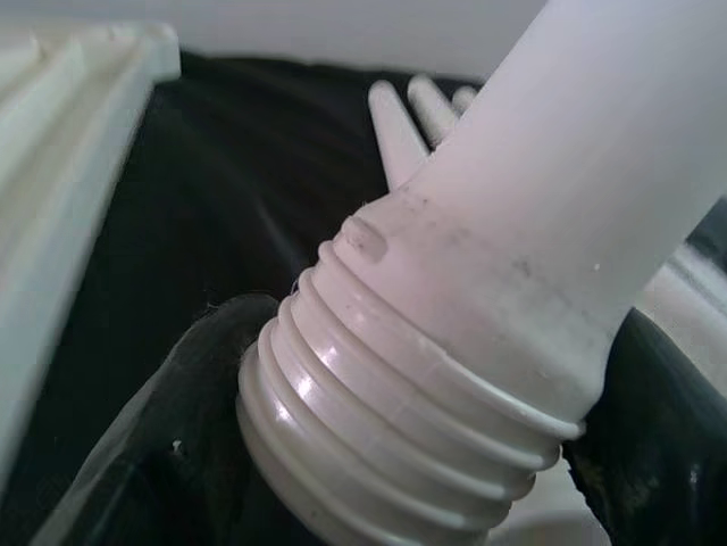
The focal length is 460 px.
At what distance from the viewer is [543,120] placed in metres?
0.06

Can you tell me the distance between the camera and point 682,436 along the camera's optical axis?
57 mm

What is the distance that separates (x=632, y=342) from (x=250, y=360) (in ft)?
0.18

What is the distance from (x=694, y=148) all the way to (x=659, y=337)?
0.03m

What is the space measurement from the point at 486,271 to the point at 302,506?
3.9 cm

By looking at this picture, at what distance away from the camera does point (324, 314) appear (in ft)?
0.21

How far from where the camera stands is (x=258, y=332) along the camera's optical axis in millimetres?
73

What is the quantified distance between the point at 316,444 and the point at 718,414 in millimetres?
50

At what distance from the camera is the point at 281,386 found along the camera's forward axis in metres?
0.06

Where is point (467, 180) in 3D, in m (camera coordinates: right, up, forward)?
(0.014, 0.012, 0.063)

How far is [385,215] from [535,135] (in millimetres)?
23

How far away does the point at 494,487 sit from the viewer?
60 mm

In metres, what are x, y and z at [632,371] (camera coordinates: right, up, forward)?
(0.036, -0.014, 0.062)

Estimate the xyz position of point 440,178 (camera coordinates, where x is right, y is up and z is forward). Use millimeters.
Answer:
(11, 12, 65)

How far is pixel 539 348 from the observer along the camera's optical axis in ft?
0.19

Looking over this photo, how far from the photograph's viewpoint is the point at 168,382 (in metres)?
0.06

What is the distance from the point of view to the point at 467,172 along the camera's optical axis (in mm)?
63

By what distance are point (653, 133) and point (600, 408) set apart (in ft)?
0.12
